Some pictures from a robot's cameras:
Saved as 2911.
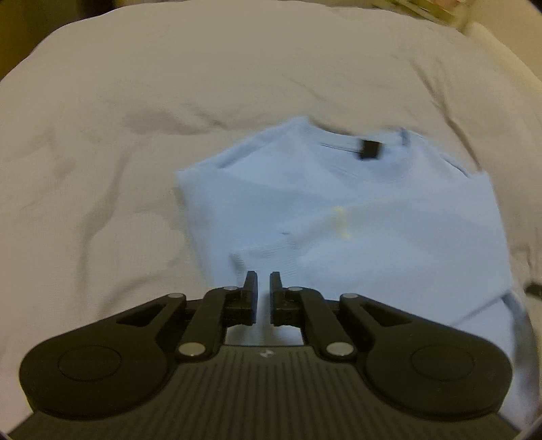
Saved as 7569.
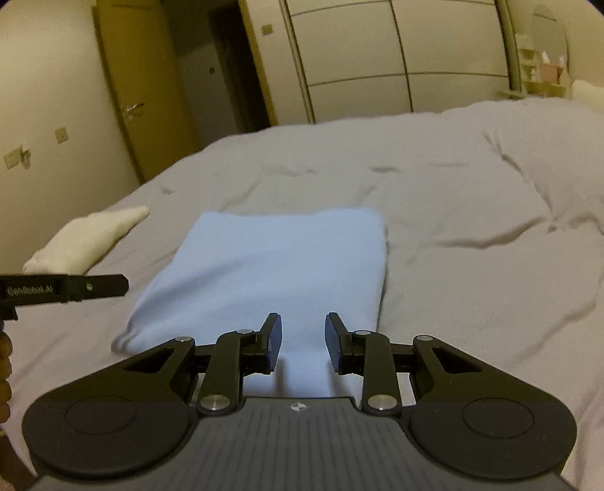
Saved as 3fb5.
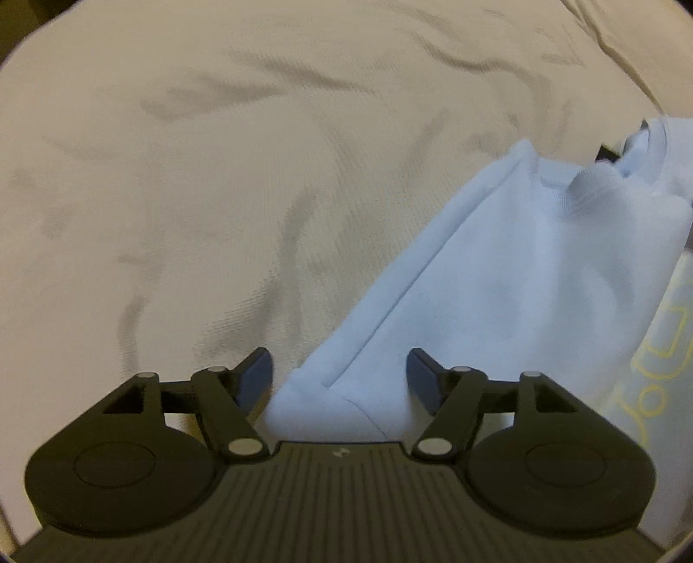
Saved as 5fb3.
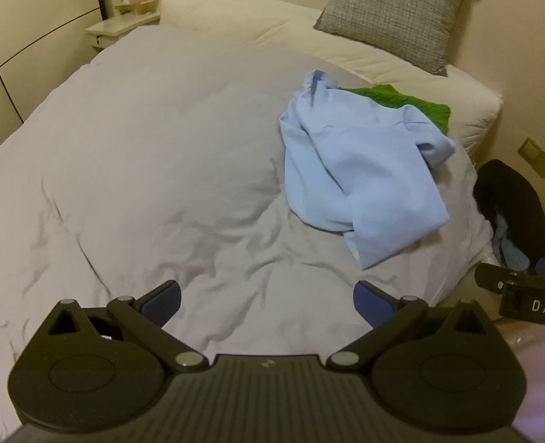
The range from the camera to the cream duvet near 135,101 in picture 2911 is 0.287m.
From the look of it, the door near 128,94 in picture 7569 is 1.403m from the camera.
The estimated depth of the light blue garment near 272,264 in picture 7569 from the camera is 0.249m.
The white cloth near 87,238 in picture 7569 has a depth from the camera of 0.488m.
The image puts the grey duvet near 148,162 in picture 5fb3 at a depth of 0.488m.
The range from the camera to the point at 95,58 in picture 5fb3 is 0.738m.
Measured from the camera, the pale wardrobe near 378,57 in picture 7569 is 1.570m away.
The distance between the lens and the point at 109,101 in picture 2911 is 0.281m.
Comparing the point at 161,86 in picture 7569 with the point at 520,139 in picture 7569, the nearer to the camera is the point at 520,139 in picture 7569.
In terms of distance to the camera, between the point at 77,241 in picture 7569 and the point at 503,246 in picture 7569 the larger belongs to the point at 77,241 in picture 7569.
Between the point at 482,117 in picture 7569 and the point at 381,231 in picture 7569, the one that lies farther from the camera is the point at 482,117 in picture 7569.
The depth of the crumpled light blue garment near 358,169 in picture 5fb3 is 0.430m.
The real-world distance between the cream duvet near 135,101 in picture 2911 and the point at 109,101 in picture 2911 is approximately 0.045m.
